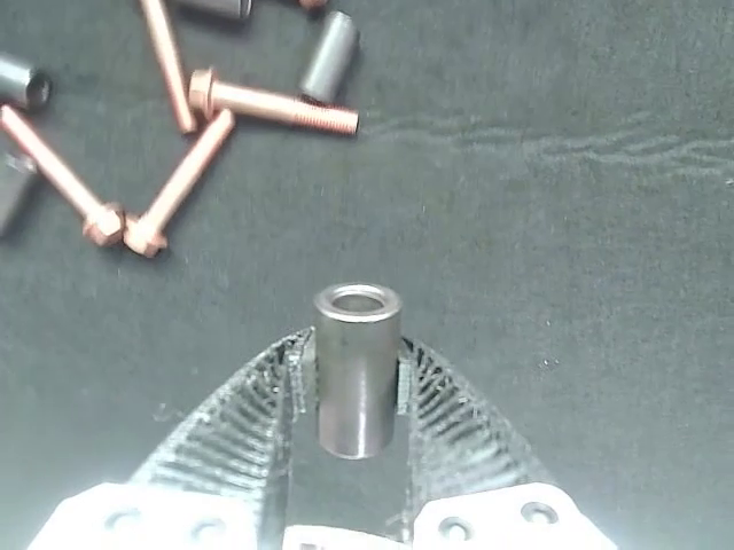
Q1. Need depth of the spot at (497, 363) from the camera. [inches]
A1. That's 10.0 inches.

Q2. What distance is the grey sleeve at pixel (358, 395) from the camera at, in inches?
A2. Close to 4.6 inches.

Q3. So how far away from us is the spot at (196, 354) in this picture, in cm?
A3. Estimated at 26.3 centimeters.

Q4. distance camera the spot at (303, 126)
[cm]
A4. 24.5 centimeters.

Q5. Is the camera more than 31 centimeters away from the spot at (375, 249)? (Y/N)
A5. N.

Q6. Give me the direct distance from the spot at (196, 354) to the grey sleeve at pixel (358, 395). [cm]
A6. Looks like 16.8 centimeters.

